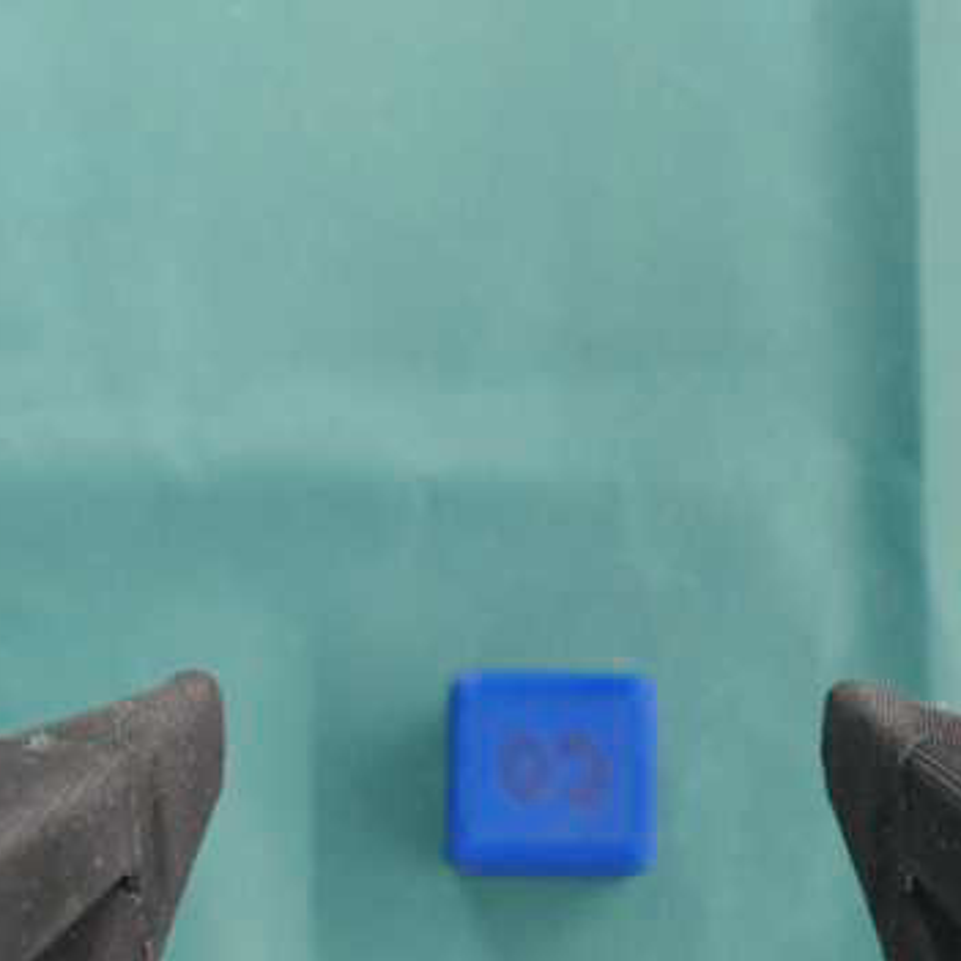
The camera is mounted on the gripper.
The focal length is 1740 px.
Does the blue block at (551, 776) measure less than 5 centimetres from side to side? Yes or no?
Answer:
Yes
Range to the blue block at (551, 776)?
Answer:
323 millimetres
